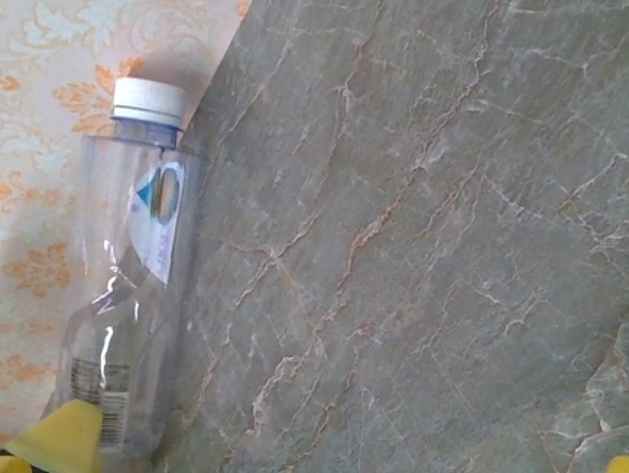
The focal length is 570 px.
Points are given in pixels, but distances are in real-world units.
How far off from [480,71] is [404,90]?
0.03 metres

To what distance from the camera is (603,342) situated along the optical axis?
123 mm

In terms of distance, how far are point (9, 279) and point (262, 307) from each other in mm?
218

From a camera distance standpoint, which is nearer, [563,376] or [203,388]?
[563,376]

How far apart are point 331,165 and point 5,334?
0.32 meters

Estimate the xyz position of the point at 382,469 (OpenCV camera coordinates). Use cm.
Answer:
(2.1, 7.2, 17.0)

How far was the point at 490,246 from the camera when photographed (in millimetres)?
148

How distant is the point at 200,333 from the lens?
10.69 inches

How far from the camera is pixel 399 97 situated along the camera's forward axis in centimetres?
17.9

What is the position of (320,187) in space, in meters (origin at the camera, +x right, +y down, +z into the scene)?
(0.002, -0.018, 0.207)

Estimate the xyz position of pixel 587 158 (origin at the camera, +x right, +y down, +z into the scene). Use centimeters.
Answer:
(6.2, -1.8, 13.0)

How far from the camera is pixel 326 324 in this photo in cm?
19.7

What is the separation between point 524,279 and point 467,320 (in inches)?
0.78

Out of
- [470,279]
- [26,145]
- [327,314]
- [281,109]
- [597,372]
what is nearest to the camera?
[597,372]

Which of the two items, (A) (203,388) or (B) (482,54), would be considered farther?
(A) (203,388)

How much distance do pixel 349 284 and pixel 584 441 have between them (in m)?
0.09

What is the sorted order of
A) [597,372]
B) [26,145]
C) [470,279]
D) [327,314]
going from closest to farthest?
[597,372], [470,279], [327,314], [26,145]

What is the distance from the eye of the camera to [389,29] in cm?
18.5

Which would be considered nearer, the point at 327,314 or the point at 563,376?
the point at 563,376

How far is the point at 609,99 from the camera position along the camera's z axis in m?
0.13

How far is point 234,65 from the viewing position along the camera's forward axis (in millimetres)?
264

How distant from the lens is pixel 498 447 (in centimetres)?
14.0

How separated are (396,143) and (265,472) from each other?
0.14 metres
